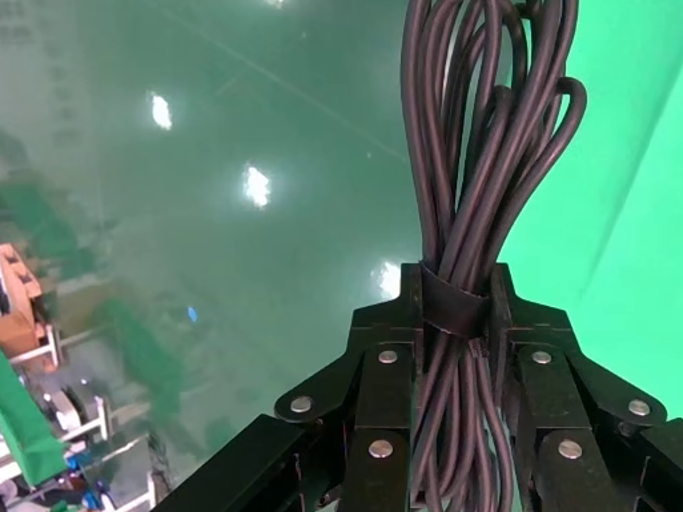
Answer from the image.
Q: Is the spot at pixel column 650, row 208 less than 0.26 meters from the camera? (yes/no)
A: No.
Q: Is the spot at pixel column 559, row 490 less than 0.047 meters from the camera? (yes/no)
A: No.
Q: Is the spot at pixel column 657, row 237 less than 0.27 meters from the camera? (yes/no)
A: No.
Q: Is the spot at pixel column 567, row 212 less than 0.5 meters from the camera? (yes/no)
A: Yes.
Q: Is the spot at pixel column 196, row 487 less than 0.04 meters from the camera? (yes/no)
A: No.
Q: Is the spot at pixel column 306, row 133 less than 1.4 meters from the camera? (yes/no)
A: Yes.
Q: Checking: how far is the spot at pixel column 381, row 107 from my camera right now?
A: 0.504 meters.
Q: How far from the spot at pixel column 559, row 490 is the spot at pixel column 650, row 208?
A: 0.314 meters.
